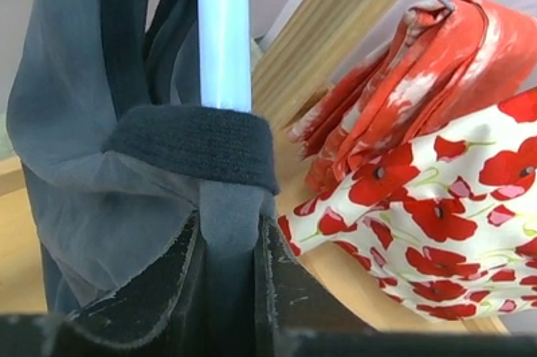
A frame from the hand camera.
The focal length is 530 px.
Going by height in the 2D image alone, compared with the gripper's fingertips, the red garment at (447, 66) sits higher.
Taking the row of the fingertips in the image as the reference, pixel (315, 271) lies below it.
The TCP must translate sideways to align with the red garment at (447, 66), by 15.6 centimeters right.
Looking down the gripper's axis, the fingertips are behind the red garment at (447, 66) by 25.5 centimeters.
